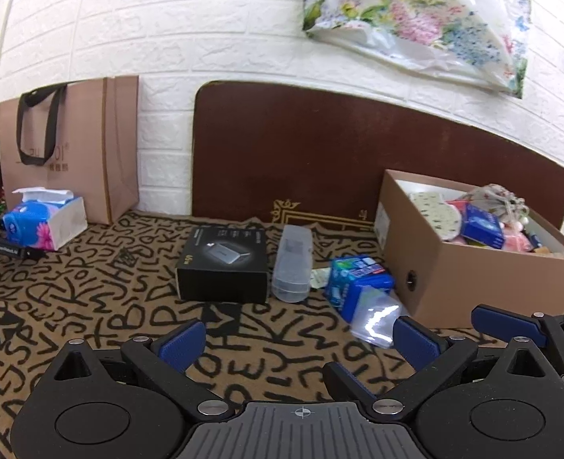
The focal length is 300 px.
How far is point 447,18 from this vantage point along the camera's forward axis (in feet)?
1.17

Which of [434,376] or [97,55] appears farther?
[97,55]

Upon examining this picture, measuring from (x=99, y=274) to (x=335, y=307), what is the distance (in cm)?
30.5

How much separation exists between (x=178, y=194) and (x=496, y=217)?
55.5 centimetres

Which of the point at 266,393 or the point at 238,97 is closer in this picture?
the point at 266,393

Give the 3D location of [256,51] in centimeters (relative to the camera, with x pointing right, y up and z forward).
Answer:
(-4.8, 31.1, 45.3)

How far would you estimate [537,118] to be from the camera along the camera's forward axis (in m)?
0.45

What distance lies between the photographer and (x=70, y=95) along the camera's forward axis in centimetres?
36.8

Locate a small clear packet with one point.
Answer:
(377,317)

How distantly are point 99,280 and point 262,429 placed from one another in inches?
14.09

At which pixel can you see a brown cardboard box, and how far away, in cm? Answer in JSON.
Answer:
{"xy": [483, 274], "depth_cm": 26.7}

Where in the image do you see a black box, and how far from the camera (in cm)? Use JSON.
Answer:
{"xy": [224, 266], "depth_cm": 31.1}

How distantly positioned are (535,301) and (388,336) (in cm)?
23.0

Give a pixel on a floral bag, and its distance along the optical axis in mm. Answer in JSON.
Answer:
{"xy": [427, 22], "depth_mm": 375}

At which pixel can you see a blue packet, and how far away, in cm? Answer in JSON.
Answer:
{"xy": [357, 284], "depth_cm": 29.2}

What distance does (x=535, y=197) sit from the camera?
0.48 m

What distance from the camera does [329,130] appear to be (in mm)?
483

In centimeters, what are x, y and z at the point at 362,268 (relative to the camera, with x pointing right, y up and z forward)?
(8.8, -4.2, 31.6)

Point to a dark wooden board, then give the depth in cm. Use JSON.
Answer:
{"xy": [367, 154], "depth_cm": 49.3}

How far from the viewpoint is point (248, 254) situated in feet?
1.10

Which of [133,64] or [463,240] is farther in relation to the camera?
[133,64]

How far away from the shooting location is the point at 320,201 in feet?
1.75

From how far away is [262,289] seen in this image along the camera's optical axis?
1.041ft
